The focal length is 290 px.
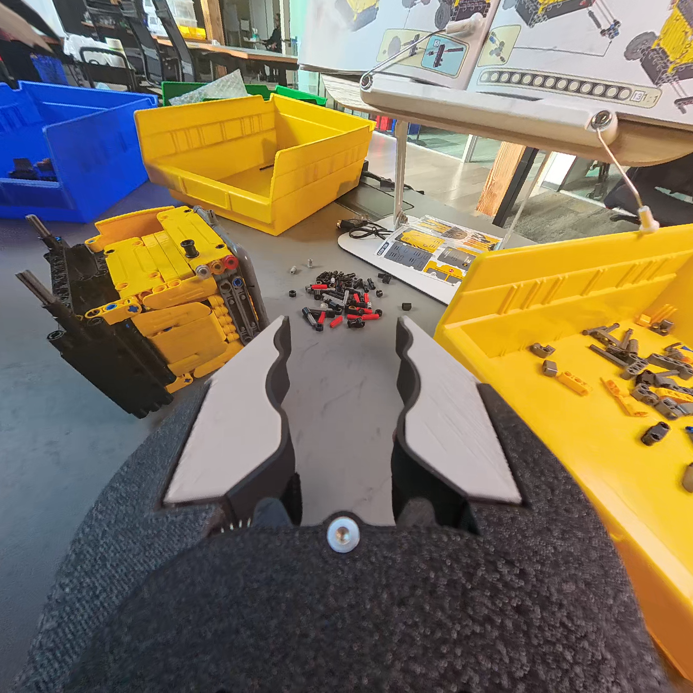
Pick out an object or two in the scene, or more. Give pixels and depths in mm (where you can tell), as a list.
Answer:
- stand (498,119): 231 mm
- yellow bin (578,440)
- grey table (337,393): 223 mm

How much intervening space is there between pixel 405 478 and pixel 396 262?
1.056ft

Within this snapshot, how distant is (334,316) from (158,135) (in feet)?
1.191

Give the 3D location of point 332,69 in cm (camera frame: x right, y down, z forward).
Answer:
(-1.4, -27.2, 28.5)

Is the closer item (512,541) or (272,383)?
(512,541)

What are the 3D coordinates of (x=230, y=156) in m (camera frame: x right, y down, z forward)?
(-0.198, -0.322, 0.494)

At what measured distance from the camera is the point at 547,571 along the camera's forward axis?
0.050 meters

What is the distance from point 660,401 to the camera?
0.226m

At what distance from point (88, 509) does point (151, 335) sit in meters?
0.099

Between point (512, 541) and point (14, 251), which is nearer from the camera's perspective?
point (512, 541)

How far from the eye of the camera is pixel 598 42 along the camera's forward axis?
198 millimetres

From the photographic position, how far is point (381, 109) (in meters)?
0.283

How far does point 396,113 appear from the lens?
0.910ft

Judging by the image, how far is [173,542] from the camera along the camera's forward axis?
0.177 feet

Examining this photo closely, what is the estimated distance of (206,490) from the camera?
0.062 metres

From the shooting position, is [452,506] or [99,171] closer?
[452,506]

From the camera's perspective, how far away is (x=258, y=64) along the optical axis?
2.821m

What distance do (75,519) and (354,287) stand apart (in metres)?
0.275
